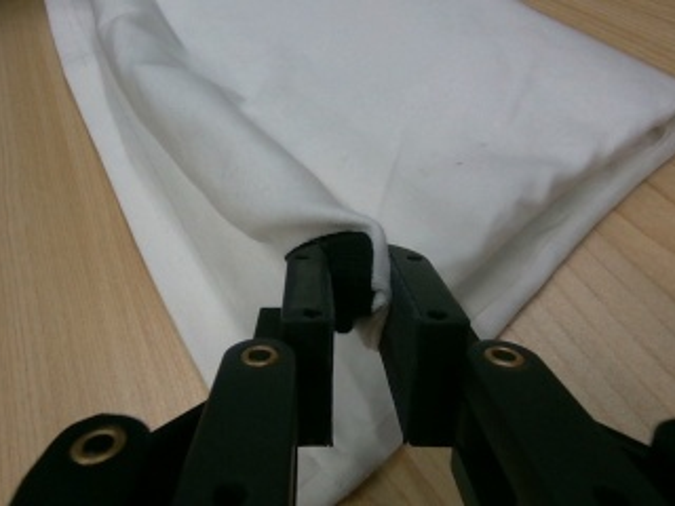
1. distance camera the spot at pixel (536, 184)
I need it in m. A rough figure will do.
0.13 metres.
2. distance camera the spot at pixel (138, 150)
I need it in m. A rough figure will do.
0.19 metres.
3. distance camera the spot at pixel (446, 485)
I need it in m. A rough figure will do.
0.11 metres.
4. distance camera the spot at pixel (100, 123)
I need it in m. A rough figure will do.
0.21 metres.
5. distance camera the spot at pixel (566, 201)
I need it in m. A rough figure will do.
0.14 metres.
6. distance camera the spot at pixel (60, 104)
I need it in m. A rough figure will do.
0.24 metres.
